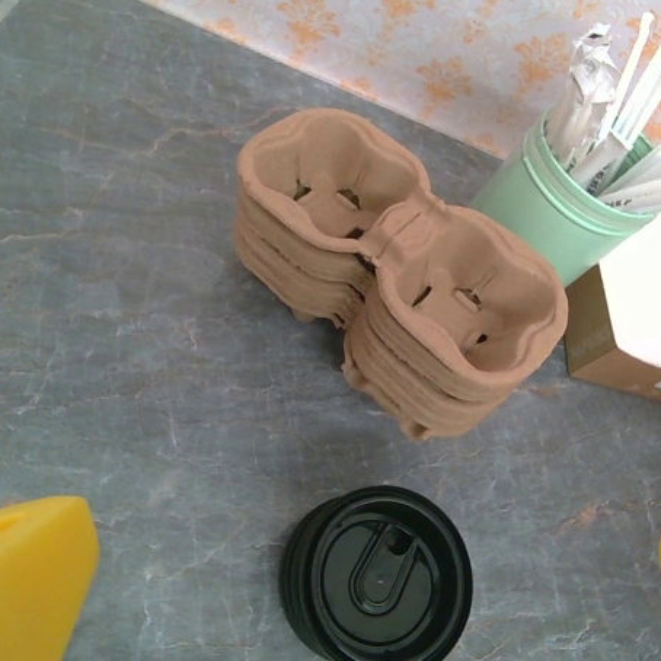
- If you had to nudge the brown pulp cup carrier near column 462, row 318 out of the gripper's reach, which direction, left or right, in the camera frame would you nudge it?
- right
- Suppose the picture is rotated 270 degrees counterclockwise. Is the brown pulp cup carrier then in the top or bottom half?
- bottom
